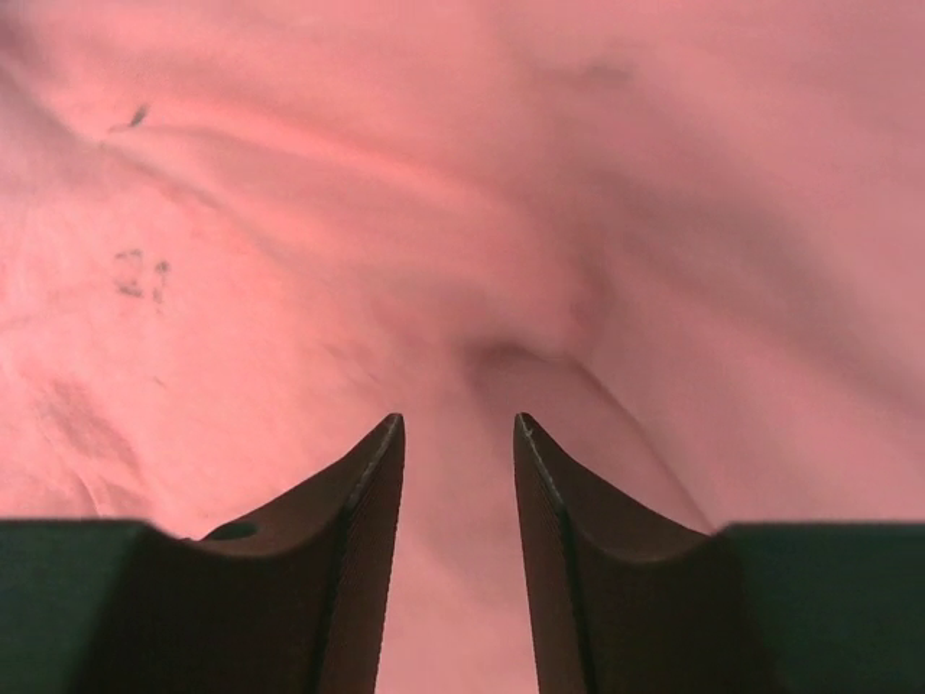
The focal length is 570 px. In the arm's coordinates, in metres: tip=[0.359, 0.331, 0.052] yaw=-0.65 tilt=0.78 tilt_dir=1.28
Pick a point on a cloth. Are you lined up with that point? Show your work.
Cloth: pixel (627, 223)
Going straight down, the gripper lands at: (494, 397)
Gap right in the picture ≈ 0.039 m
Gap up in the picture ≈ 0.053 m
Picture right, in the arm's axes = (cos(yaw), sin(yaw)) = (cos(-0.65), sin(-0.65)) = (0.796, -0.605)
Picture up, in the arm's axes = (-sin(yaw), cos(yaw)) = (0.605, 0.796)
Move = gap right * picture right + gap up * picture up = 0.039 * (0.796, -0.605) + 0.053 * (0.605, 0.796) = (0.063, 0.019) m
New position = tip + move = (0.359, 0.331) + (0.063, 0.019) = (0.422, 0.350) m
Distance to move = sqrt(0.063^2 + 0.019^2) = 0.066 m
Lined up (within 0.02 m)? 0.066 >= 0.02, so no
